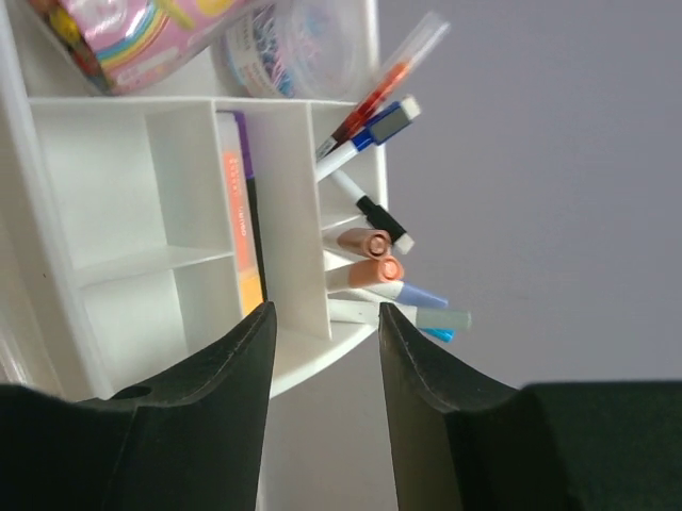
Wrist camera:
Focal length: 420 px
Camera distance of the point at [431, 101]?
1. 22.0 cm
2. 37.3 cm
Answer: 2. 37.3 cm
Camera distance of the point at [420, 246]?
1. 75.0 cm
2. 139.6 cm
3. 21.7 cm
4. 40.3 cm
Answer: 4. 40.3 cm
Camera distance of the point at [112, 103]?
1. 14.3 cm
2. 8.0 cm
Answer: 1. 14.3 cm
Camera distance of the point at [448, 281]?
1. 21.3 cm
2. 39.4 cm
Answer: 2. 39.4 cm
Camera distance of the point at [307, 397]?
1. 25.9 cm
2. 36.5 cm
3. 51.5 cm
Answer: 3. 51.5 cm
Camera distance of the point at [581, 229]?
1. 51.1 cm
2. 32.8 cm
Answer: 2. 32.8 cm
